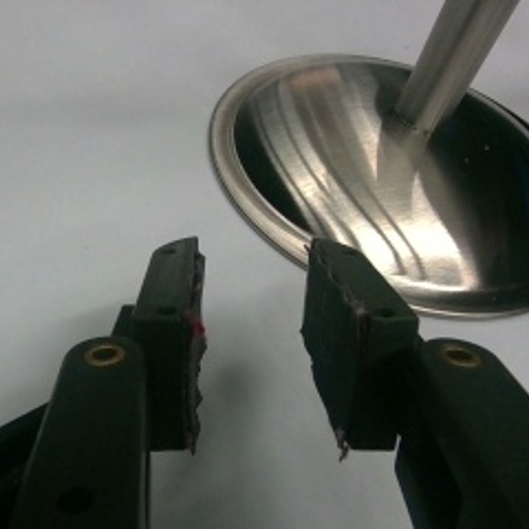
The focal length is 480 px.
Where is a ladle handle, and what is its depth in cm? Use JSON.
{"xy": [470, 23], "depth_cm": 14.2}
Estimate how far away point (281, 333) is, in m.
0.133
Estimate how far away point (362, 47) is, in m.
0.245
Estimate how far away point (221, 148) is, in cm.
17.5
